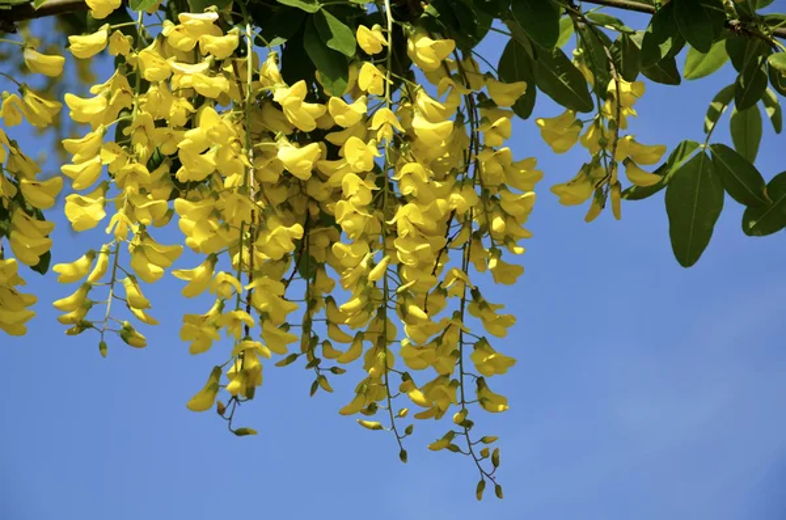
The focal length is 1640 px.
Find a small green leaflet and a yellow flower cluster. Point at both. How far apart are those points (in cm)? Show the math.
Small green leaflet: at (693, 207), depth ≈ 76.4 cm
Yellow flower cluster: at (601, 147), depth ≈ 72.4 cm
Difference in the image plane ≈ 5.4 cm
Depth difference = 76.4 − 72.4 = 4.0 cm
Straight-line distance = √(difference in the image plane² + depth difference²) = √(5.4² + 4.0²) = 6.7 cm
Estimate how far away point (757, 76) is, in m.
0.78
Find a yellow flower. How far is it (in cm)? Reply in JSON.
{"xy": [560, 131], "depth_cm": 73.2}
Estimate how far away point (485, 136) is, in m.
0.70
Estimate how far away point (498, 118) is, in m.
0.70
